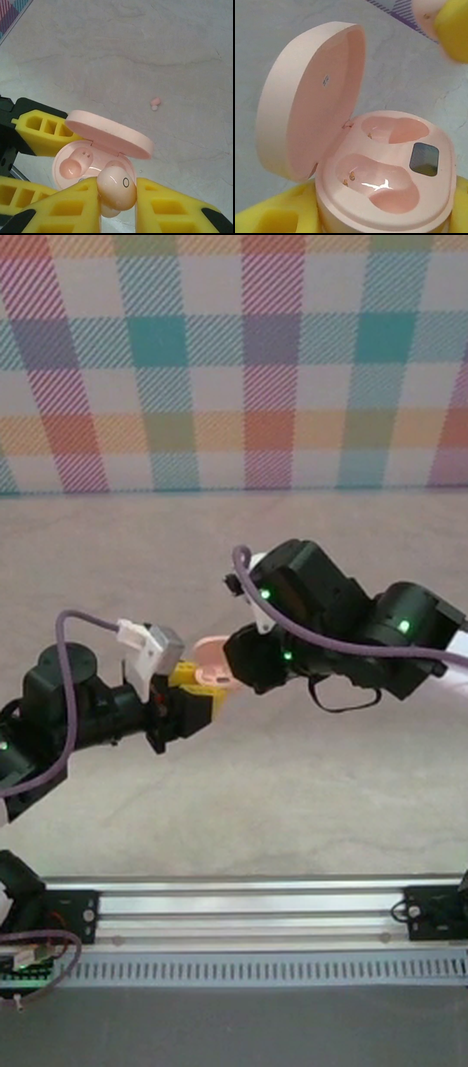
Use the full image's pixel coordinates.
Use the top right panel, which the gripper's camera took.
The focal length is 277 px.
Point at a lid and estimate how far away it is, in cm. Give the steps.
Position in the image: (311, 110)
Opposite edges: (282, 176), (334, 22)
Apparent size = √((334 − 282)² + (176 − 22)²) = 163 px
Real size ≈ 4.4 cm
Distance from the camera = focal length × real size / apparent size = 277 × 4.4 / 163 = 7.5 cm
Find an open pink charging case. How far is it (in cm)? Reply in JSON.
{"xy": [387, 179], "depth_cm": 8.0}
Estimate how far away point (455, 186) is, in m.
0.078
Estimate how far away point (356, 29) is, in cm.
8.9
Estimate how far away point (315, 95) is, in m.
0.074
